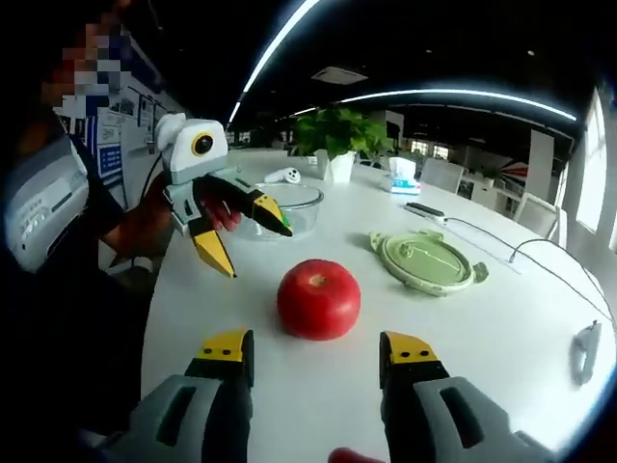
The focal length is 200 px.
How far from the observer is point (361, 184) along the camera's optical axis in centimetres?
79.3

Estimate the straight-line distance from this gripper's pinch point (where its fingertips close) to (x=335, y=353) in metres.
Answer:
0.048

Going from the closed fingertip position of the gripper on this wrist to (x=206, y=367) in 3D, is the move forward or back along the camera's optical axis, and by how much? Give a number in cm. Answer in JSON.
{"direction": "back", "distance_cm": 6.5}

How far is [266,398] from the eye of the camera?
0.108m

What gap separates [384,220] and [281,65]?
4.625 metres

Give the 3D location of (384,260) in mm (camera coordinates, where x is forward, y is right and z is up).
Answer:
(280, 93, -33)

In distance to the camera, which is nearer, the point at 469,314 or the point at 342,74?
the point at 469,314

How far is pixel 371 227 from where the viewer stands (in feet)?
1.317

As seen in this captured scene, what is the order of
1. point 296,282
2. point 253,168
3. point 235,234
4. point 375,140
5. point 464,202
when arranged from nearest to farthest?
point 296,282 < point 235,234 < point 375,140 < point 464,202 < point 253,168

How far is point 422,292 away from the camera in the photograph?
225 mm

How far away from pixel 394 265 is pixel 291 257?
0.470 ft

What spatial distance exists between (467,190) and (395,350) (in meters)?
3.428

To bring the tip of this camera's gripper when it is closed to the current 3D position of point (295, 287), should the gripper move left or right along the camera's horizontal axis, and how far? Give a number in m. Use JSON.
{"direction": "left", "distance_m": 0.029}

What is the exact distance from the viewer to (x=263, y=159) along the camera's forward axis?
4.685ft

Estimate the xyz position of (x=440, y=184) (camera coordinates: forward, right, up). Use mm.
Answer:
(1763, 1231, 541)

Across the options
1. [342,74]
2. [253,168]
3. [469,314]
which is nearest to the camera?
[469,314]

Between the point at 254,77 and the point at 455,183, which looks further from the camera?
the point at 254,77

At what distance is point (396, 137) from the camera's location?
3797 millimetres

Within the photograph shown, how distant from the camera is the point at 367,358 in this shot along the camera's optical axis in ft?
0.480

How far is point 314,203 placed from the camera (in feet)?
1.020

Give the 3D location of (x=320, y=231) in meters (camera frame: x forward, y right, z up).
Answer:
(0.365, 0.003, 0.011)

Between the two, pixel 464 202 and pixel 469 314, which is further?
pixel 464 202

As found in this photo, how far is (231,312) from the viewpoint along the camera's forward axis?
182mm

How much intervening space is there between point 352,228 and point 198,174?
0.286m

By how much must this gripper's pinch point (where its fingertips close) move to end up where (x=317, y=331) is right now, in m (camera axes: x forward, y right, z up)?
(0.012, -0.012, -0.014)

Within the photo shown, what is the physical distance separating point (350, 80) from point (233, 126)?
3.771 m

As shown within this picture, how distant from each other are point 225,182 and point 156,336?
18.7 centimetres
